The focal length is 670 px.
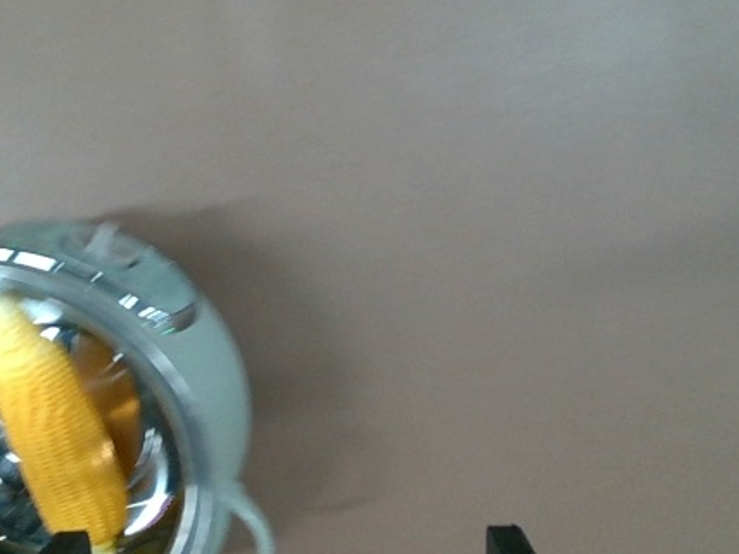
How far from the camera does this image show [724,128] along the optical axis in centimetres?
43.1

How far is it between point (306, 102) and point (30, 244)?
7.31 inches

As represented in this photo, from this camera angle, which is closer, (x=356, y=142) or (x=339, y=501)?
(x=356, y=142)

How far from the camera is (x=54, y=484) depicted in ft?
1.089

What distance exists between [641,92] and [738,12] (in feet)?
0.236

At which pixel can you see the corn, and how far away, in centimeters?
(47,432), 32.4 centimeters

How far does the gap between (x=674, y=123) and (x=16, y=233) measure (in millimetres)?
395

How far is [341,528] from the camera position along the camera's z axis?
0.478 m

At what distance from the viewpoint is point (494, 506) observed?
1.566ft

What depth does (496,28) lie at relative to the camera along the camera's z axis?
41.6 cm

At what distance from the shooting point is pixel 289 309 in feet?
1.464

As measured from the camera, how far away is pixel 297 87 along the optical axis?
419mm

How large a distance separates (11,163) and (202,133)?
0.417 ft

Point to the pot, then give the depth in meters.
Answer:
(213, 380), 0.358 meters

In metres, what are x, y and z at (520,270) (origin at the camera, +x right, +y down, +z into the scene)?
(0.099, -0.004, 0.445)

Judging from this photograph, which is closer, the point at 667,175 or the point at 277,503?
the point at 667,175

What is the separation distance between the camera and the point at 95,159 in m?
0.423

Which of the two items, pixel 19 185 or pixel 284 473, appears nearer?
pixel 19 185

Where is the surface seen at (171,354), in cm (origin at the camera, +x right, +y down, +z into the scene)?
(-9.8, 3.8, 32.5)
